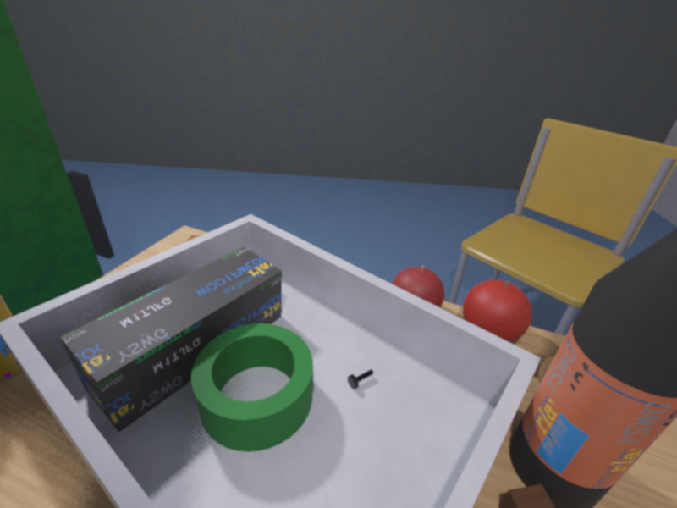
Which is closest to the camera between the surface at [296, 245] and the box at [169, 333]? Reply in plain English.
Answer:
The closer one is the box at [169, 333].
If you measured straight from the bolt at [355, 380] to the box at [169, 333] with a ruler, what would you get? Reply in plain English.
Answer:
Straight line: 18.5 centimetres.
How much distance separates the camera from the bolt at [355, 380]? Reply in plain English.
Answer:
It's 38.7 centimetres away.
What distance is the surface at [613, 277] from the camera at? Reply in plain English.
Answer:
About 24.1 centimetres.
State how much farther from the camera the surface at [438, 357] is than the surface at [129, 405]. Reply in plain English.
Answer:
The surface at [438, 357] is farther by 7.1 centimetres.
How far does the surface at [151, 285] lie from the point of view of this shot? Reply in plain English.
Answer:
Estimated at 44.5 centimetres.
